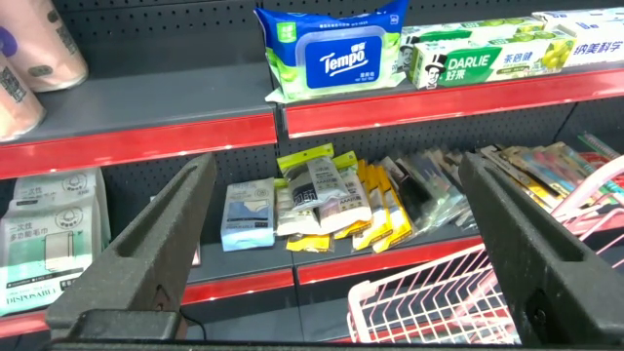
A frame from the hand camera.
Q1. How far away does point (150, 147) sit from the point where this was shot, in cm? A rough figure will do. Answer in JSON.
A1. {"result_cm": 40}

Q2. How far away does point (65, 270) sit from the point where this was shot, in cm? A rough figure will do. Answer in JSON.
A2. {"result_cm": 67}

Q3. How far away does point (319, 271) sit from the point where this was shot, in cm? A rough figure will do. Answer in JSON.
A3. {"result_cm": 74}

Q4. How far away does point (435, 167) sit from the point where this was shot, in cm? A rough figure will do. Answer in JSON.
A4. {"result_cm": 90}

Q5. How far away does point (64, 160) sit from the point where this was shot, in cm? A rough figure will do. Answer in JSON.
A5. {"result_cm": 39}

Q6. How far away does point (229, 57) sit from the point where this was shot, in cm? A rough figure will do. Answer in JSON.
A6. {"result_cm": 54}

